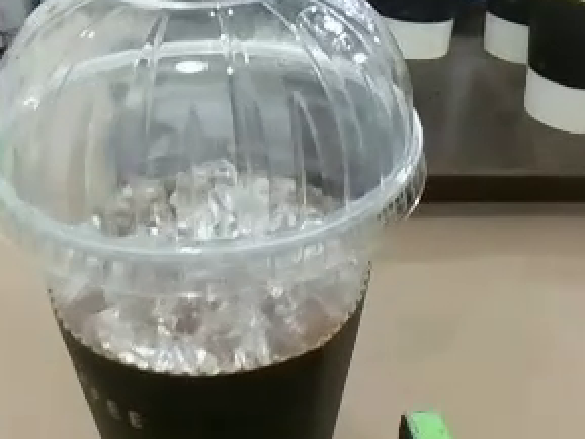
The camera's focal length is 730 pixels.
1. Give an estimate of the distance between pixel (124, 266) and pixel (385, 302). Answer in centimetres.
approximately 22.3 centimeters
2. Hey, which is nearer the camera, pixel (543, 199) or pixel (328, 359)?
pixel (328, 359)
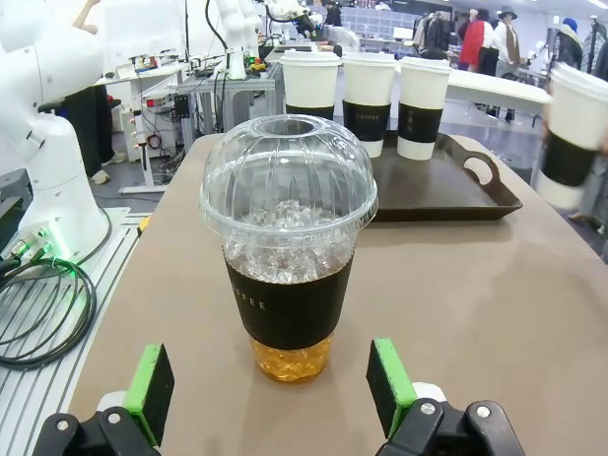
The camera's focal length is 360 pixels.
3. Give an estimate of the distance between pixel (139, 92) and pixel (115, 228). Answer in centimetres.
approximately 166.1 centimeters
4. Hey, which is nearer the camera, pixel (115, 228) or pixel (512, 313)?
pixel (512, 313)
